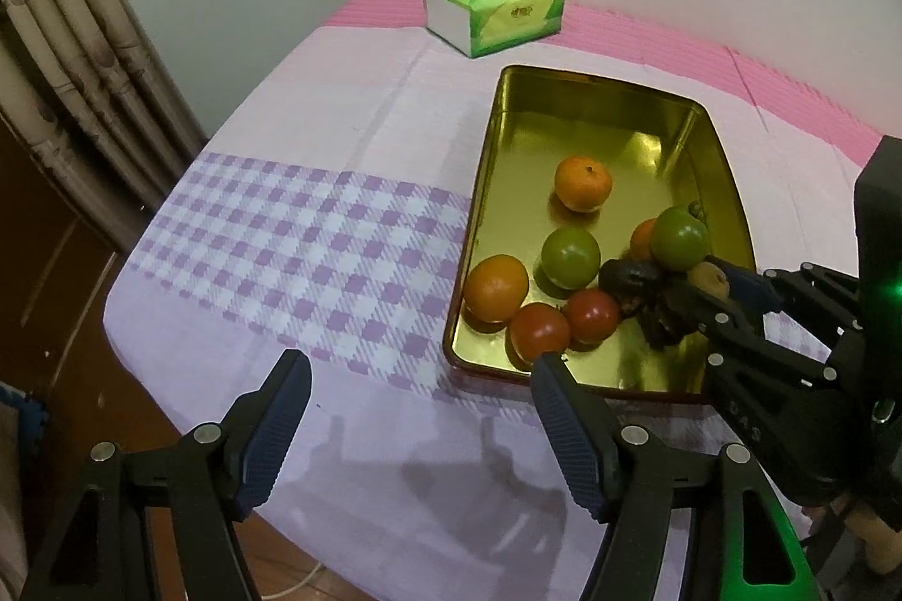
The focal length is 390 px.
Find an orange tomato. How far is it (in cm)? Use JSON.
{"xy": [496, 287], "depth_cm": 19.8}
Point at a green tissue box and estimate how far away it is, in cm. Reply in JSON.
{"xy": [485, 14], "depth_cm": 32.4}
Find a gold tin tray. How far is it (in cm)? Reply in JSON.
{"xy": [657, 142], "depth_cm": 27.7}
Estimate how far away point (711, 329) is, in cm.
13.4
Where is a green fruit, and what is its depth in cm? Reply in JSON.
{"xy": [569, 256], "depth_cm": 20.3}
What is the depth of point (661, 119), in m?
0.264
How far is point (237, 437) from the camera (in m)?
0.073
